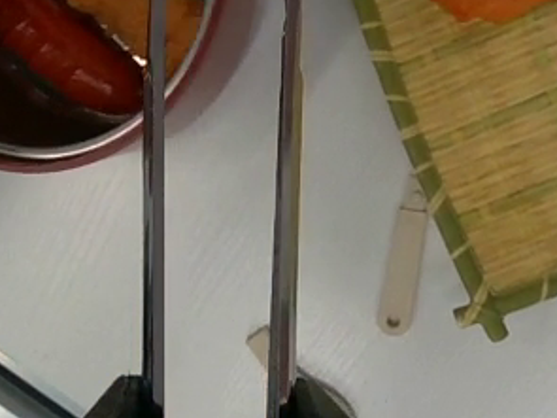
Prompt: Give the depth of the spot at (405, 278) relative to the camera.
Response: That's 0.338 m.

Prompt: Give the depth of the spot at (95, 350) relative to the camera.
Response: That's 0.364 m.

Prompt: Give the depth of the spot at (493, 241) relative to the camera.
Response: That's 0.319 m.

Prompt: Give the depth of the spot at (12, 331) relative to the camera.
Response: That's 0.368 m.

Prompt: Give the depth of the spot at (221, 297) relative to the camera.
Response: That's 0.352 m.

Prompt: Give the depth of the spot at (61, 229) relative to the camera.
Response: That's 0.357 m.

